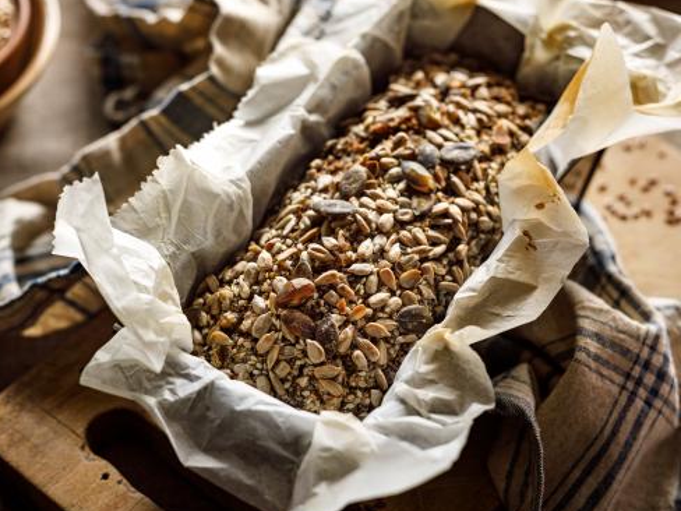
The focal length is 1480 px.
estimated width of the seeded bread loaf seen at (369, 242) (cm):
8.1
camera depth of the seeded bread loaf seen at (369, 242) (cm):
61.9
